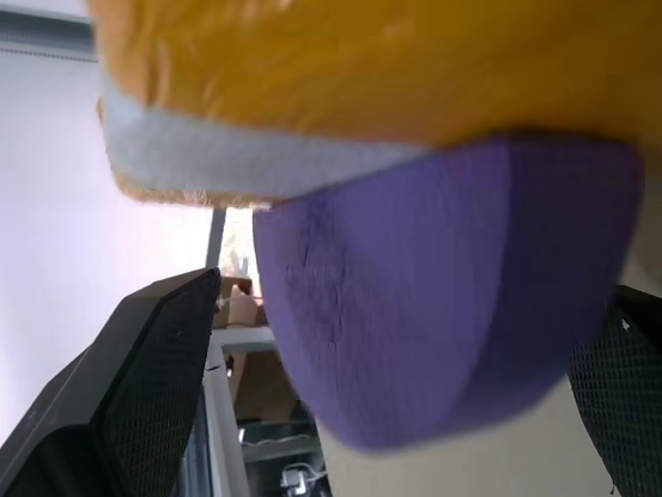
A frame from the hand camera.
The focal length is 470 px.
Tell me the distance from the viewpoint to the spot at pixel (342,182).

3.1 inches.

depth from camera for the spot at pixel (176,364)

3.1 inches.

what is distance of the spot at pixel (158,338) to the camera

2.8 inches.

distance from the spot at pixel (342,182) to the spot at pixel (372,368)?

1.3 inches.

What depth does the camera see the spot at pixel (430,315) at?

2.6 inches.

